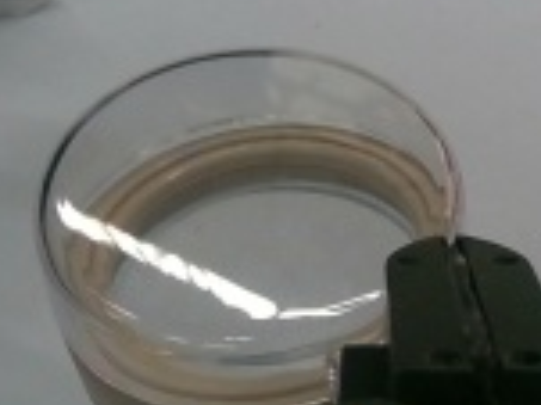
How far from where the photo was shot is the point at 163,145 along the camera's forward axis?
0.17 meters

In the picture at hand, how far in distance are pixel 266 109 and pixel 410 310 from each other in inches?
3.82

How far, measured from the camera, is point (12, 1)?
45.0 centimetres

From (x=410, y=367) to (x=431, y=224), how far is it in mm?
84

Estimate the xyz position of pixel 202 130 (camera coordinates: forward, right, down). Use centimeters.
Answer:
(17.7, -1.4, -1.6)

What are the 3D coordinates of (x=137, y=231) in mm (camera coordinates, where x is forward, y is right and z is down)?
(167, -27, 6)

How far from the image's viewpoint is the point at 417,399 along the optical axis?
0.08 metres

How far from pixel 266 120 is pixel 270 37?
0.789 ft

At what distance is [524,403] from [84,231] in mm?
106

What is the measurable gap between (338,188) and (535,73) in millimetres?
222

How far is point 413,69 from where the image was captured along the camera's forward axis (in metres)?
0.37

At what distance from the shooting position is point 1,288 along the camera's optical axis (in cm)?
29.3

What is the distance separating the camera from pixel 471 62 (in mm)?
371

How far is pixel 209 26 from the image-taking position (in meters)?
0.42

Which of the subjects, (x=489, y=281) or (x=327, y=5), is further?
(x=327, y=5)

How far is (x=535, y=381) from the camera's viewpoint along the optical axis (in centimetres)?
7.5

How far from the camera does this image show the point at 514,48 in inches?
14.80

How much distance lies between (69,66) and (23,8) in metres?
0.07

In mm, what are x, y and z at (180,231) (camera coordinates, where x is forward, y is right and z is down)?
(169, -18, 6)
